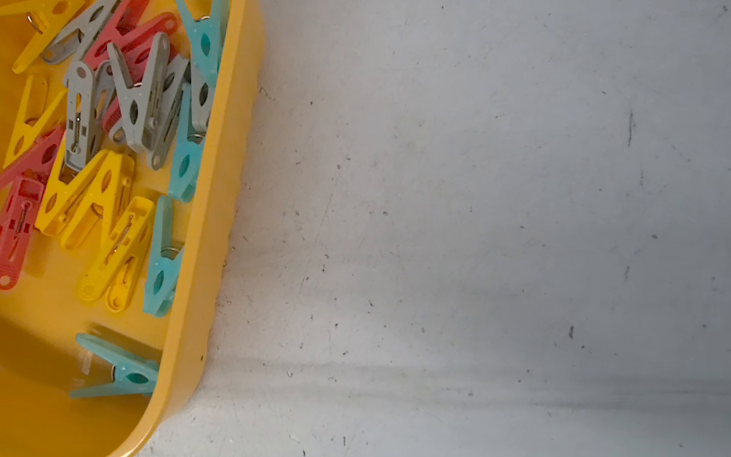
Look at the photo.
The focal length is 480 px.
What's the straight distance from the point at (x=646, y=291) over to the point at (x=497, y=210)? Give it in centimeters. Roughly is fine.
7 cm
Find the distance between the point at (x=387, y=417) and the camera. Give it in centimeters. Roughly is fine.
22 cm
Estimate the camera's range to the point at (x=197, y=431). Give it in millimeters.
219 mm
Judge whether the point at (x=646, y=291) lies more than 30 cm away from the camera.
No
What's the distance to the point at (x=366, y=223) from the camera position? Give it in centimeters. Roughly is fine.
23 cm
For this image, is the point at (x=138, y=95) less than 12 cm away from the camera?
No
